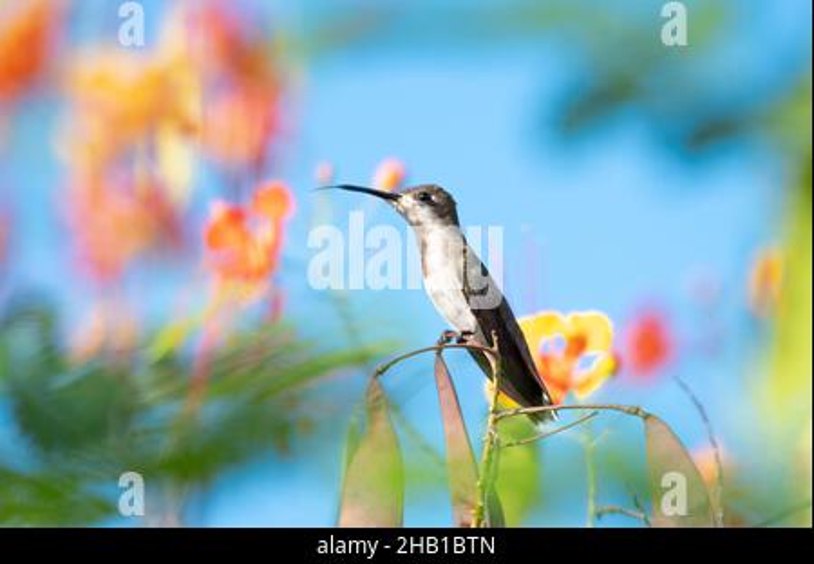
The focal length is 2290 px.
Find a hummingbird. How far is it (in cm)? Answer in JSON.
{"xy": [465, 291], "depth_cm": 82.4}
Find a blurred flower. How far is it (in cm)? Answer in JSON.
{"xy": [125, 107], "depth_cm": 85.3}
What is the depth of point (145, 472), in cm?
74.5
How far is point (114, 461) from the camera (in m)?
0.747
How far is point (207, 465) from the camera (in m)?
0.722
